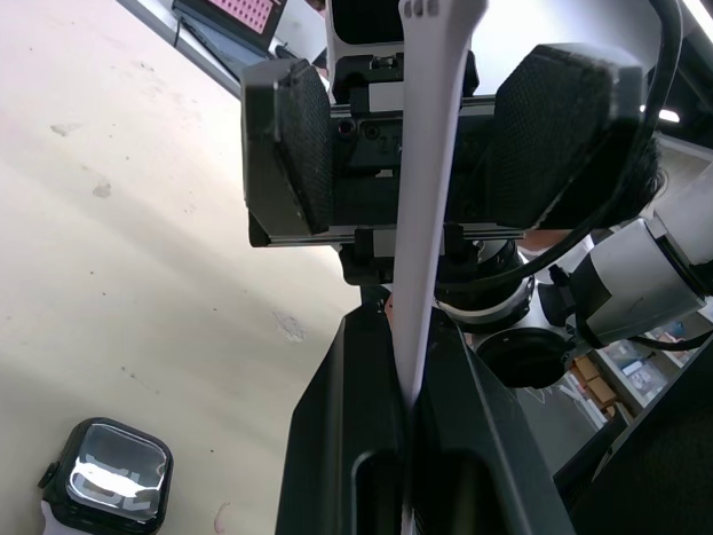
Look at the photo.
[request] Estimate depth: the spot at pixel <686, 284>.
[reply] Approximately 0.242 m
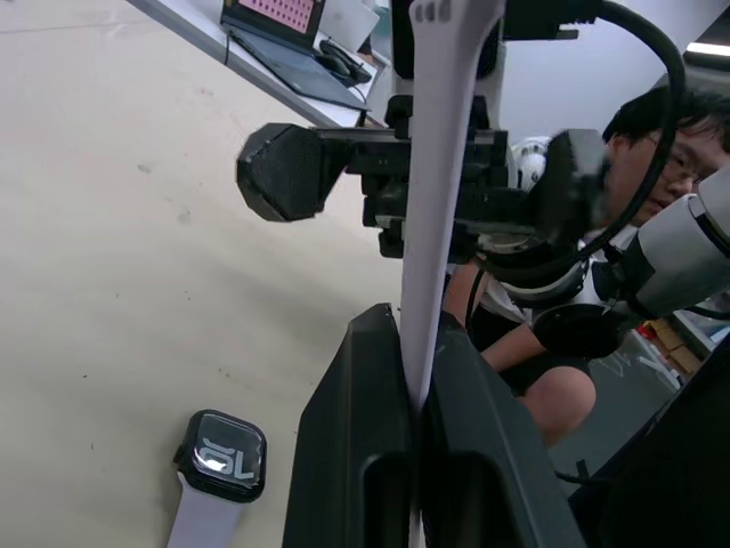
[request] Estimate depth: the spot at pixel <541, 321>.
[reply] Approximately 0.355 m
